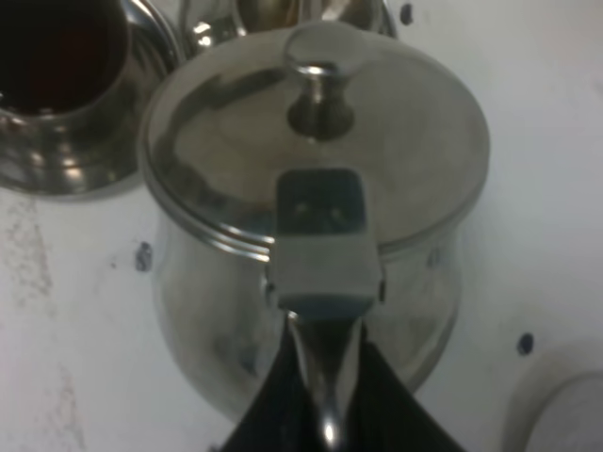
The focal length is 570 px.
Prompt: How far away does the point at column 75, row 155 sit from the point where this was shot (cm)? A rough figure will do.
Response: About 22 cm from the camera.

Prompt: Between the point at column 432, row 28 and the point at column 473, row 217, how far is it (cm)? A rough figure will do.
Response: Looks like 9 cm.

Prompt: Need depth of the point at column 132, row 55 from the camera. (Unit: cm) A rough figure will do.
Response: Its depth is about 23 cm.

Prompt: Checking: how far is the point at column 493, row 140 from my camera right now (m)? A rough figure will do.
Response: Somewhere near 0.28 m.

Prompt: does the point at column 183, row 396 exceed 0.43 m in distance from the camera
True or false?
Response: false

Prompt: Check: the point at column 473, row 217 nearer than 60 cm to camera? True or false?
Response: true

